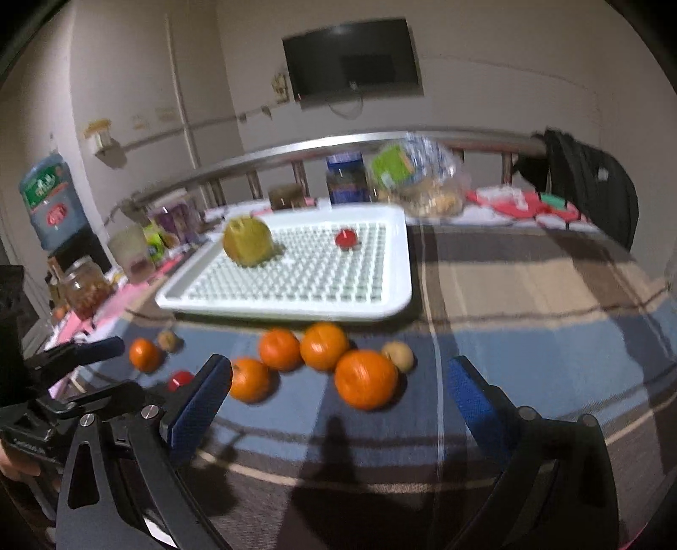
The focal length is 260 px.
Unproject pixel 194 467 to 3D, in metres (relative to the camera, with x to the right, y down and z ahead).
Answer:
(-0.111, 0.144, 0.142)

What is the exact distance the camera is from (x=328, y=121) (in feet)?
4.660

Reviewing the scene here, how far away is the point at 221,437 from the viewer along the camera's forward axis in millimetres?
167

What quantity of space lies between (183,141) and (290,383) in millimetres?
1457

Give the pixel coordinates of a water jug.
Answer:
(51,203)

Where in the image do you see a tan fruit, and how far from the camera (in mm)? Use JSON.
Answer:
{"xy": [398, 355], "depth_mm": 190}

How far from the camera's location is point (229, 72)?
1.257m

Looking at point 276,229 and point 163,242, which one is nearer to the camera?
point 276,229

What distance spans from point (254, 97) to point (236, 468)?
1.920m

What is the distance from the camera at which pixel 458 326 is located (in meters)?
0.224

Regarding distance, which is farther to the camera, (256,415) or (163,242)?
(163,242)

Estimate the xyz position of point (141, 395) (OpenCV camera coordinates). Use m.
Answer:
(-0.114, 0.066, 0.110)

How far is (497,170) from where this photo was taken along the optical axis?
4.281 feet

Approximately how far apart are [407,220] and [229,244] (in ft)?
0.951

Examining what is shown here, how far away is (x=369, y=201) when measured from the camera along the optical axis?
0.439 meters

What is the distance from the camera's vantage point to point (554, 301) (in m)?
0.215

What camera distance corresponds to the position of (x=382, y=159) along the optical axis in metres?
0.415

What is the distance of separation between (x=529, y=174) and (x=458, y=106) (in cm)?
101.3

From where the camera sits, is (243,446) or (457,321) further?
(457,321)
